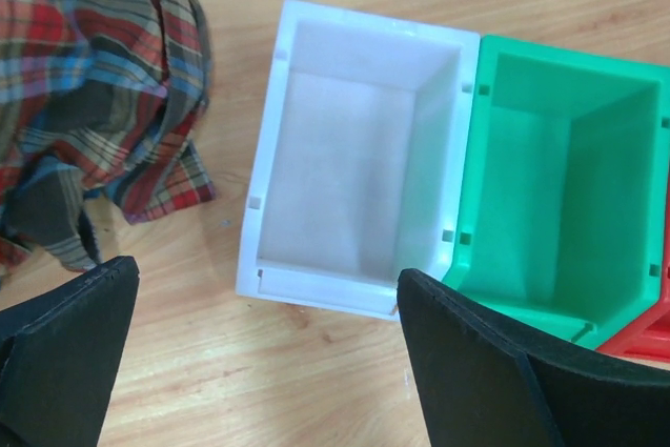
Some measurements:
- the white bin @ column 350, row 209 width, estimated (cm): 12
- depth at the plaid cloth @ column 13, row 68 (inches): 9
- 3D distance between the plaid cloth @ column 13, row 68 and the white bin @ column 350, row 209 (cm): 23
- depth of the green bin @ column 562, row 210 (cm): 34
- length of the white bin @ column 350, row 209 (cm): 18
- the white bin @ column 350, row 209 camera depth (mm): 336
